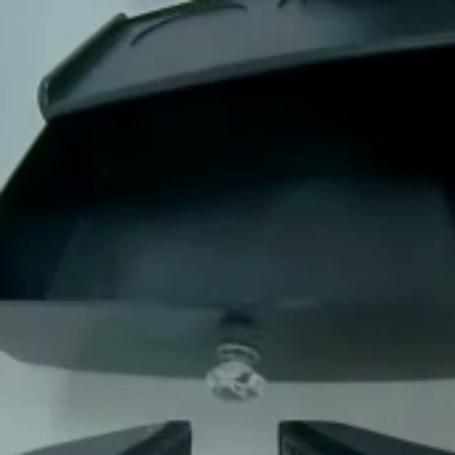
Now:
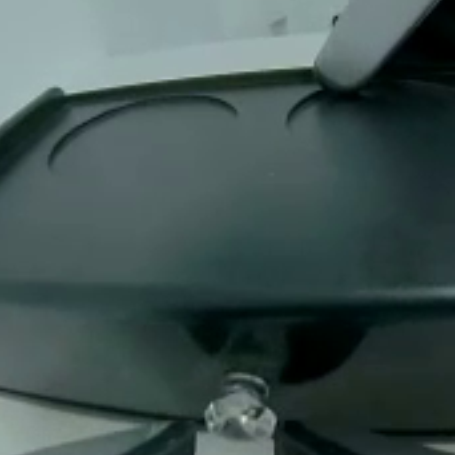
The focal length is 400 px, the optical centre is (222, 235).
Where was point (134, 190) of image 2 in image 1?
[186, 42]
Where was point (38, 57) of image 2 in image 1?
[76, 10]
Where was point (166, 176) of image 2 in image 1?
[204, 34]
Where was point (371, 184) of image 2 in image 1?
[317, 17]
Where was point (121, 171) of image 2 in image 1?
[176, 38]
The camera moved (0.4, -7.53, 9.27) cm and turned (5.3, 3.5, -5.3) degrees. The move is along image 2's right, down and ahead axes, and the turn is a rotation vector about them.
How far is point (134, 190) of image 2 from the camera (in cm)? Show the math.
In image 1: (186, 42)
Lens distortion: too large to triangulate
Depth by eye ~ 13.4 cm
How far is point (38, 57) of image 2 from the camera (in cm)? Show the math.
In image 1: (76, 10)
Lens distortion: too large to triangulate
Depth by eye ~ 39.4 cm
